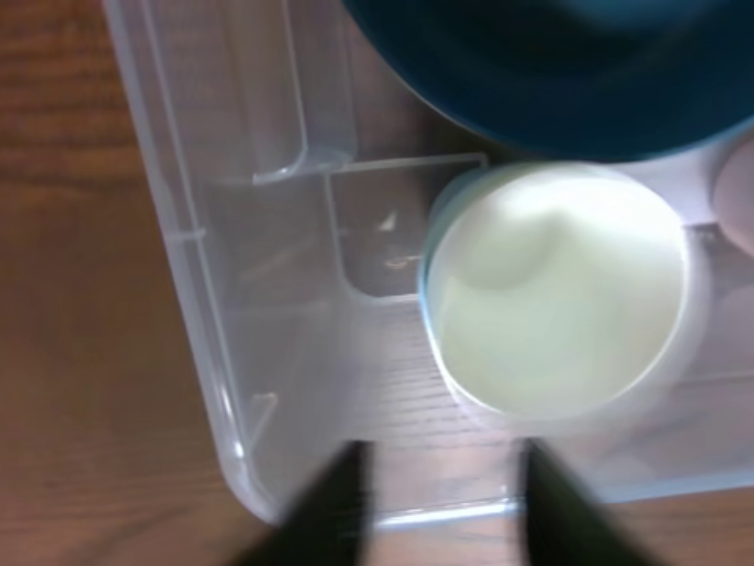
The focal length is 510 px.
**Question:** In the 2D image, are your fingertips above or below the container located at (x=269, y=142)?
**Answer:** below

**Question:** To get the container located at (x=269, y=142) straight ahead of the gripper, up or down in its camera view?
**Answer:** up

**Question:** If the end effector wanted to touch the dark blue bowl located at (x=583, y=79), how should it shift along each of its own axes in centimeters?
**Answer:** right: 6.0 / up: 5.6 / forward: 14.5

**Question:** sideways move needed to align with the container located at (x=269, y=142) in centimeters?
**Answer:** left: 7.4

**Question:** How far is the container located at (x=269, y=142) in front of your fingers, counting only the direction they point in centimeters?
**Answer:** 16.6

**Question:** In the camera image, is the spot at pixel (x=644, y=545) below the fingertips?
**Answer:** yes

